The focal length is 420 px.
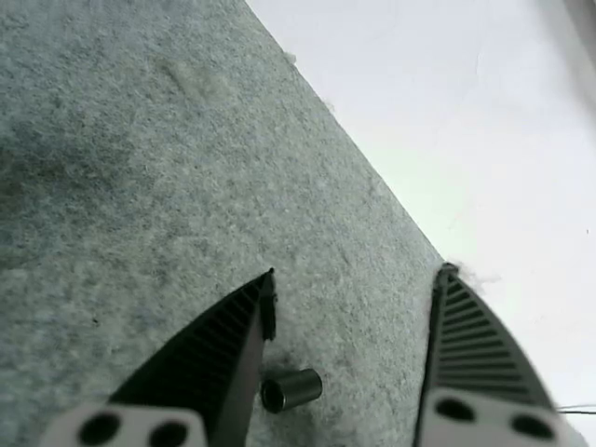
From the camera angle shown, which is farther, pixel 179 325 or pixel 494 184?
pixel 494 184

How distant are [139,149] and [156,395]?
0.162 m

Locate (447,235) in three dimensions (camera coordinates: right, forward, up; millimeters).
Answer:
(175, 490, -12)

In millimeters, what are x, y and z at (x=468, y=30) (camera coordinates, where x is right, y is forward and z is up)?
(150, 367, 170)

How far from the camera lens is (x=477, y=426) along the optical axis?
0.073 m

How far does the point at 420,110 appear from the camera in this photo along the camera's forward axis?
1.358 feet

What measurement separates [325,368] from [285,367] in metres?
0.037

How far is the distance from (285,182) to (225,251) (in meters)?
0.093

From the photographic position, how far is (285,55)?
39.7cm

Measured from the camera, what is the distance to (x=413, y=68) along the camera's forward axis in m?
0.393

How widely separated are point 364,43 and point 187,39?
6.89 inches

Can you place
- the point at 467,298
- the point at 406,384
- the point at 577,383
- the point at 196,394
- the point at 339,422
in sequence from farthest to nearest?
the point at 577,383
the point at 406,384
the point at 339,422
the point at 467,298
the point at 196,394

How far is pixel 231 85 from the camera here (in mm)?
307

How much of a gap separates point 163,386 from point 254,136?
0.784 feet

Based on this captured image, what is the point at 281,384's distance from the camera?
21.5cm

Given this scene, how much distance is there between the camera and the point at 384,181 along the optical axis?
462mm

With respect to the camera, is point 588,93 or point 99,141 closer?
point 99,141

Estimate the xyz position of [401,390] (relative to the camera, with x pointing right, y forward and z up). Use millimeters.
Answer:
(80, 322, -127)

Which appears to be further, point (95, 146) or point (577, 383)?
point (577, 383)

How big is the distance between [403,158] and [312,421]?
294 mm

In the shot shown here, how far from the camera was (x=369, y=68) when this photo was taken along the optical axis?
401 mm

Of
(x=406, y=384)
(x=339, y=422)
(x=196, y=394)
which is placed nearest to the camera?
(x=196, y=394)

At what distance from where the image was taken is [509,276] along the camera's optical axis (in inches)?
19.96
